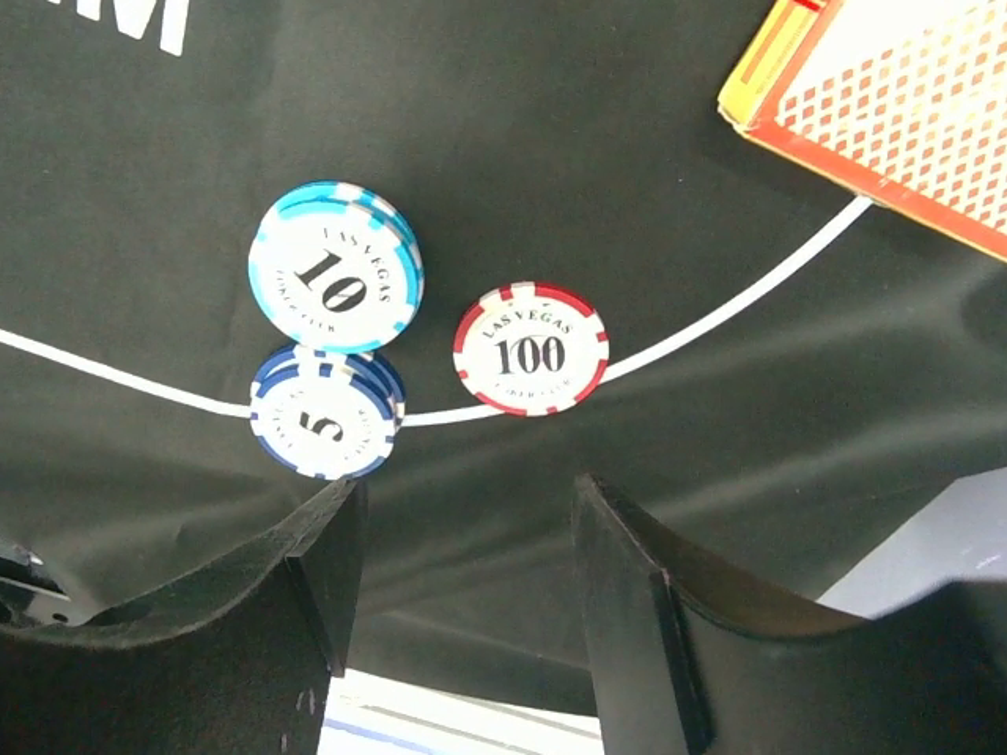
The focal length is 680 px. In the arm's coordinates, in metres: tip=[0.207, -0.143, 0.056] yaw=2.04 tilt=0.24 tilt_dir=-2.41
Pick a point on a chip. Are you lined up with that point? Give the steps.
Chip: at (529, 342)
Where the gripper would land: (473, 365)
Gap right in the image ~ 0.014 m
Gap up in the image ~ 0.008 m
Image right, in the arm's axes = (cos(yaw), sin(yaw)) = (cos(2.04), sin(2.04)) = (-0.452, 0.892)
Image up, in the arm's axes = (-sin(yaw), cos(yaw)) = (-0.892, -0.452)
Move = gap right * image right + gap up * image up = 0.014 * (-0.452, 0.892) + 0.008 * (-0.892, -0.452) = (-0.013, 0.009) m
Target = tip + move = (0.207, -0.143) + (-0.013, 0.009) = (0.194, -0.134) m
Length of the move = sqrt((-0.013)**2 + 0.009**2) = 0.016 m
Lined up (within 0.02 m)? 0.016 < 0.02, so yes
